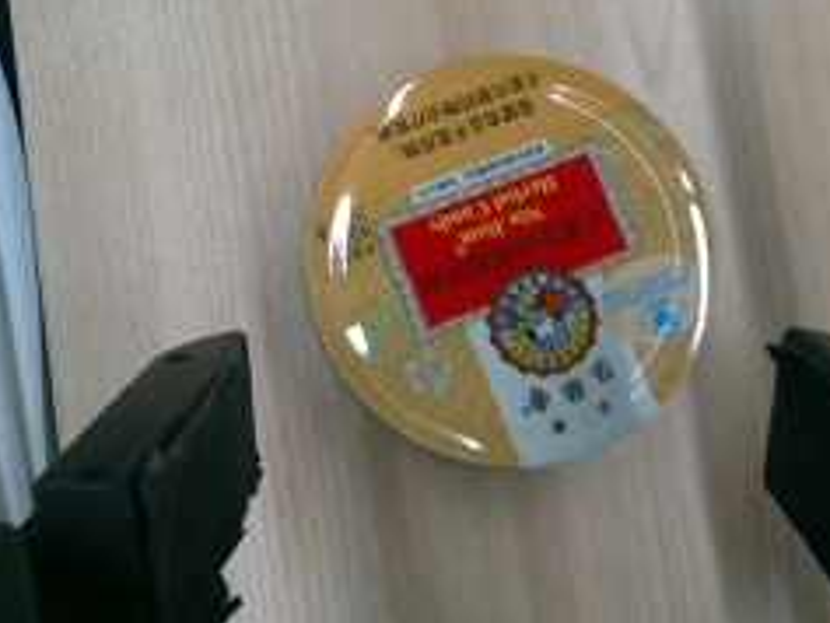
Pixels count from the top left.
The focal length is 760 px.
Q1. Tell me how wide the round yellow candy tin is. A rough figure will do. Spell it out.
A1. seven centimetres

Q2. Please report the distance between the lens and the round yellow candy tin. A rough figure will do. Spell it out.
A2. twelve centimetres

